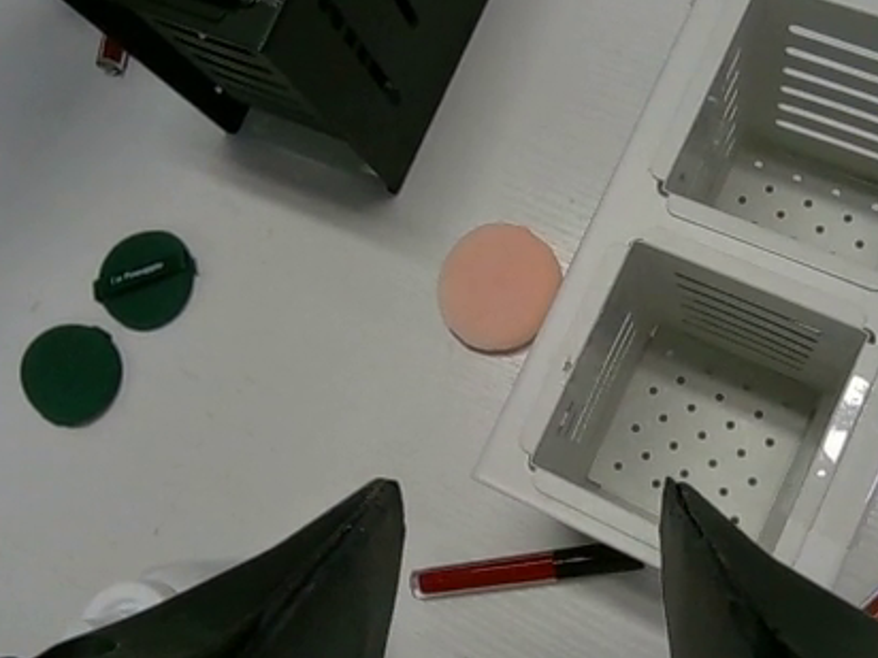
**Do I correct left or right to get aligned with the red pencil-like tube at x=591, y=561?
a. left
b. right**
b

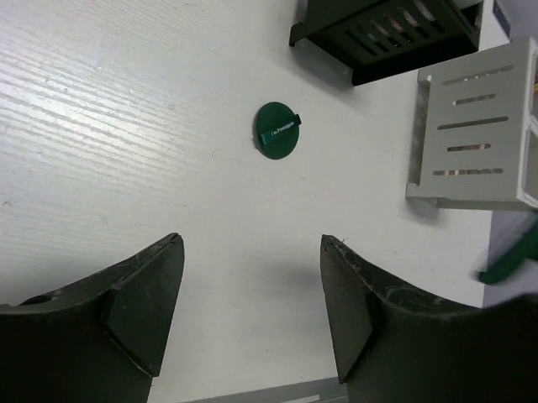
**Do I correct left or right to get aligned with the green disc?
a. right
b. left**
a

